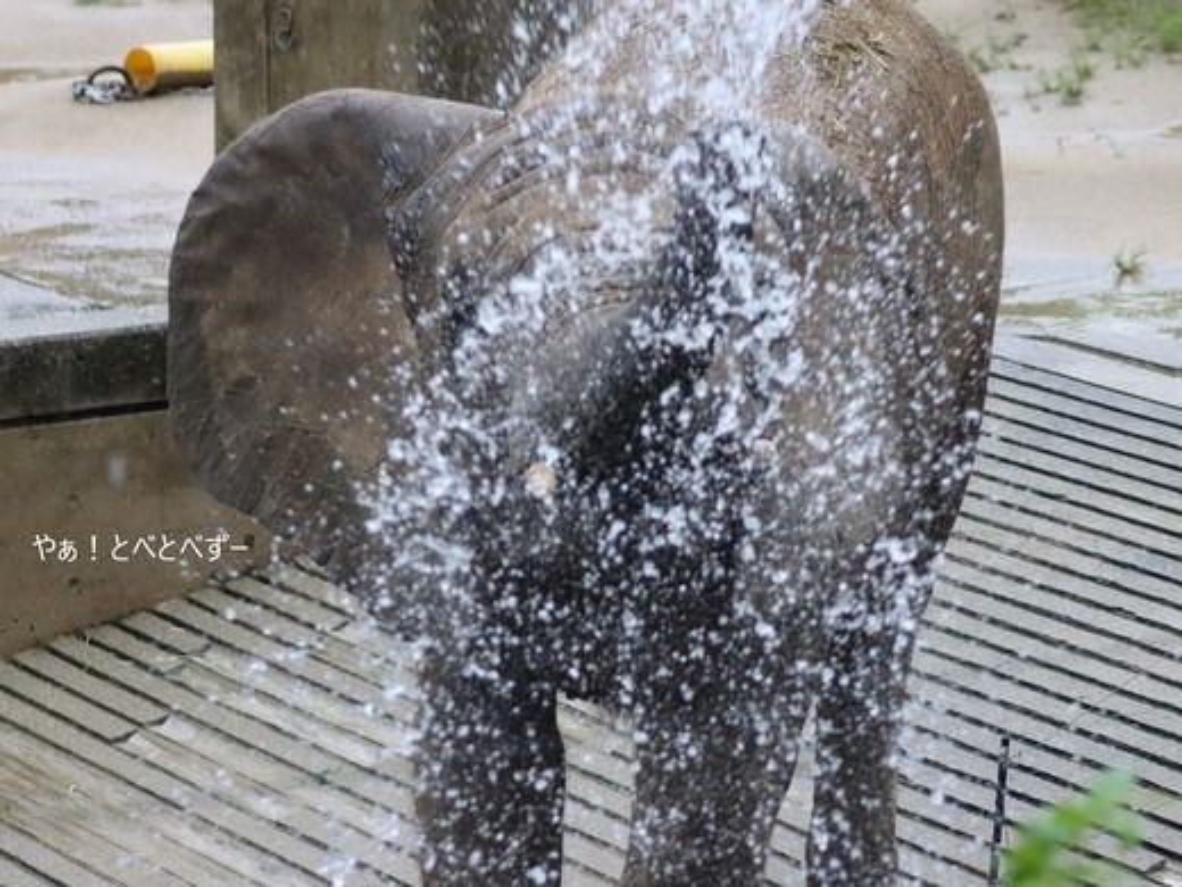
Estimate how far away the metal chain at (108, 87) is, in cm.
1624.9
